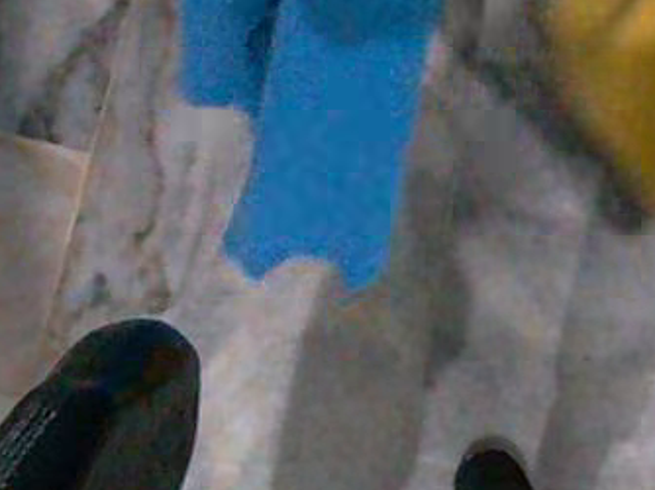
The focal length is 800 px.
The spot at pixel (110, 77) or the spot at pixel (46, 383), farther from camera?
the spot at pixel (110, 77)

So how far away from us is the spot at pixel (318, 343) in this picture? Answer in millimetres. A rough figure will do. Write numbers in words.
six hundred fifty-four millimetres

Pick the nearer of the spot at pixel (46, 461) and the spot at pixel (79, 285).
the spot at pixel (46, 461)

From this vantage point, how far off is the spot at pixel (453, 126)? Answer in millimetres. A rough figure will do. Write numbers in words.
seven hundred eleven millimetres

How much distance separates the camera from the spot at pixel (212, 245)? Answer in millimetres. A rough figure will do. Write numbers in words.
six hundred sixty-five millimetres

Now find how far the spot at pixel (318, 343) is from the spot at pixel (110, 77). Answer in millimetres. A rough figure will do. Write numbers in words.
two hundred seventy-nine millimetres

